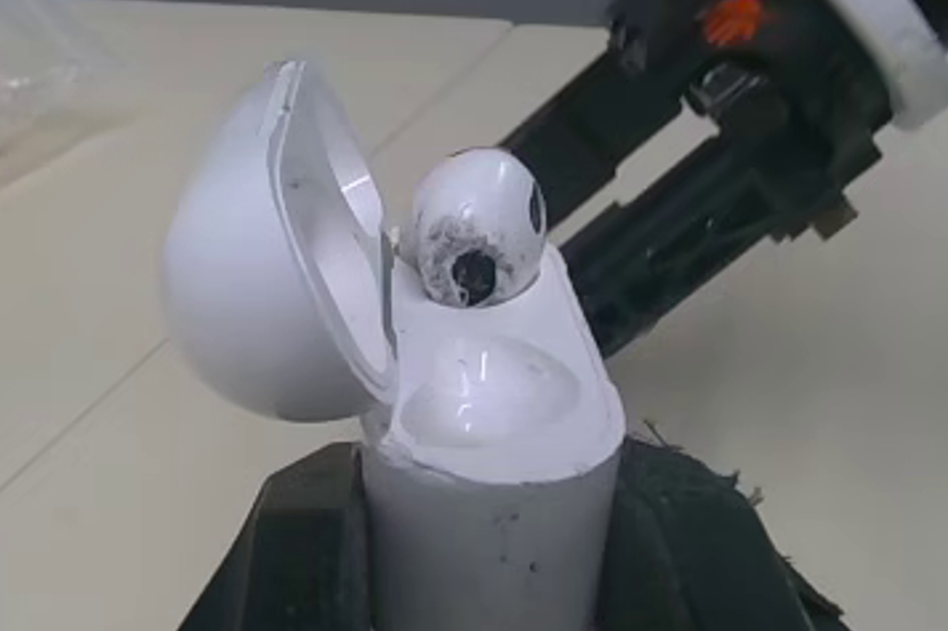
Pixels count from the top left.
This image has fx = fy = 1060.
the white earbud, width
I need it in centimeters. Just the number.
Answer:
1.1
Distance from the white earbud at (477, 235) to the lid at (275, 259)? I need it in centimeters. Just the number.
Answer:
2.0
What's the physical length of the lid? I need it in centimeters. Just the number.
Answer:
2.8
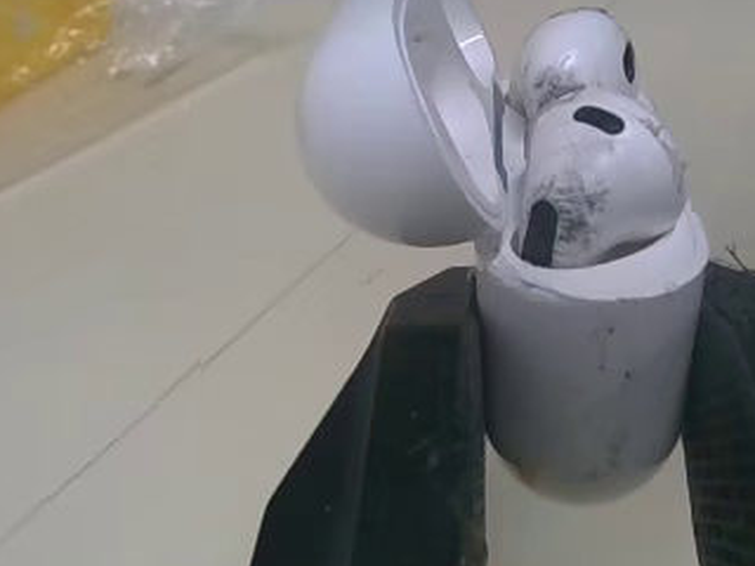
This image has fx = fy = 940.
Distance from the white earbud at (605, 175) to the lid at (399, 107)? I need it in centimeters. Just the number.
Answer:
1.7
